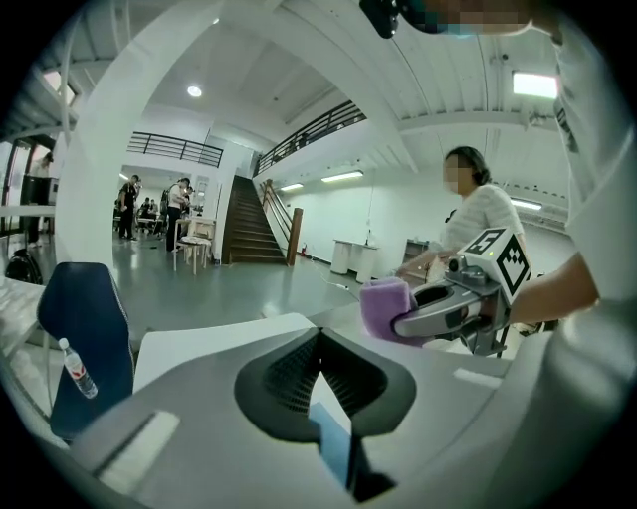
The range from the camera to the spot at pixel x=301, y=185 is 169.4 in.
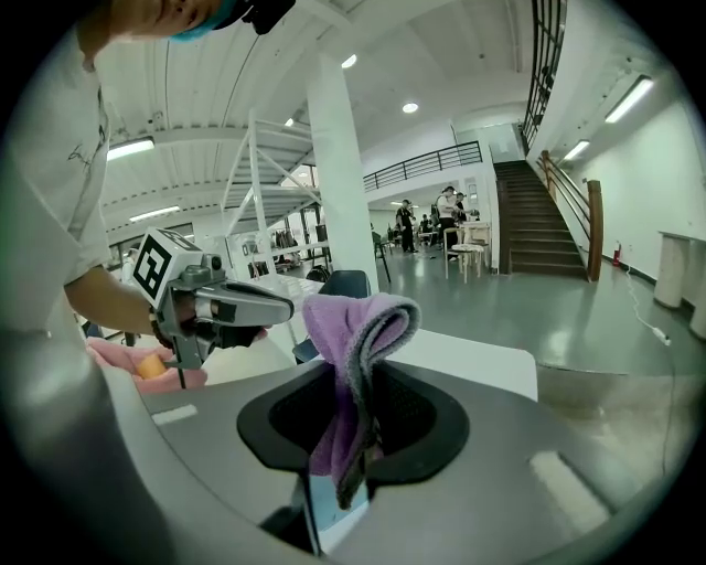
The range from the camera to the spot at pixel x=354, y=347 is 3.6 in.
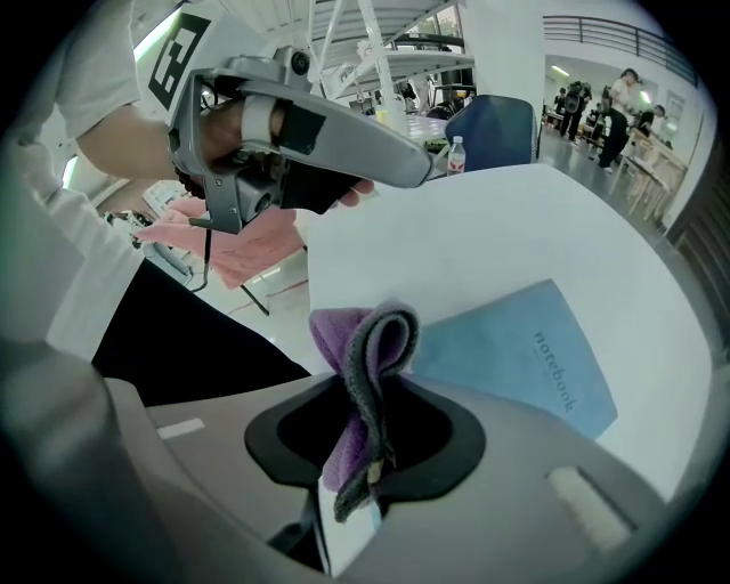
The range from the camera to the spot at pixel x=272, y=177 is 4.7 in.
